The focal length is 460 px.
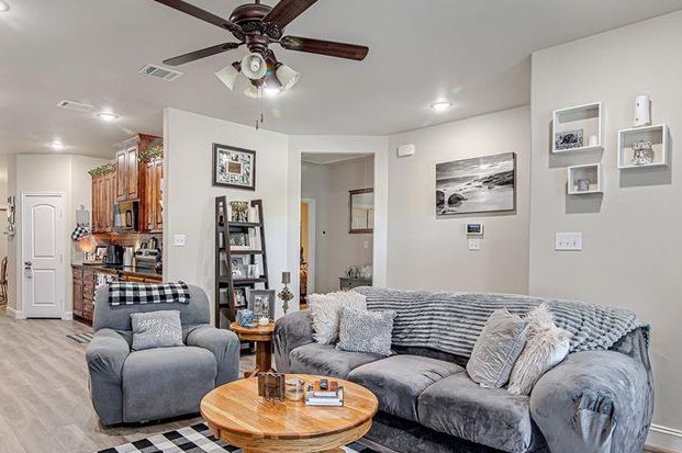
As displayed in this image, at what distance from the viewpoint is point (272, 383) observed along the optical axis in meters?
2.26

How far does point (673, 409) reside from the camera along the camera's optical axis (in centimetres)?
290

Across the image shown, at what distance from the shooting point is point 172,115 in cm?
483

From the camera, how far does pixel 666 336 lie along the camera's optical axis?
2957mm

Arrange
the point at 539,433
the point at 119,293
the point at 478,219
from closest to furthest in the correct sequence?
the point at 539,433 < the point at 119,293 < the point at 478,219

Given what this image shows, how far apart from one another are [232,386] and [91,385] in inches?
42.8

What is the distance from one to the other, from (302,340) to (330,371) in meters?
0.59

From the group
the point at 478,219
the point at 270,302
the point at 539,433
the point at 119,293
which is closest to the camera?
the point at 539,433

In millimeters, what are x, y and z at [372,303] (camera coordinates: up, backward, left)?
(-614, -3603, -243)

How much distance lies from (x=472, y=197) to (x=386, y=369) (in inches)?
114

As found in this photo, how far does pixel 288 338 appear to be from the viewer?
3.56 meters

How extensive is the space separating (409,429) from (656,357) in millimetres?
1690

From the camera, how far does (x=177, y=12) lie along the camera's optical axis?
288 cm

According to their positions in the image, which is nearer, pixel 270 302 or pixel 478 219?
pixel 270 302

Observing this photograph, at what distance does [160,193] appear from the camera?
553 centimetres

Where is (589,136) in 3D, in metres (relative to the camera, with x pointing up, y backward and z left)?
(0.60, -3.32, -1.69)

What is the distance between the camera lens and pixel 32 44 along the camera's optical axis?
3.31m

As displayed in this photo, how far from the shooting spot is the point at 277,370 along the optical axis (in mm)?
3706

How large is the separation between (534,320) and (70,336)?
569 cm

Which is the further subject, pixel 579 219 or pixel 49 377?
pixel 49 377

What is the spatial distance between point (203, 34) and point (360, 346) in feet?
7.93

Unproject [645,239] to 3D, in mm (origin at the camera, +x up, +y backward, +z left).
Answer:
(-97, -3050, -1922)

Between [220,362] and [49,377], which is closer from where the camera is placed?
[220,362]
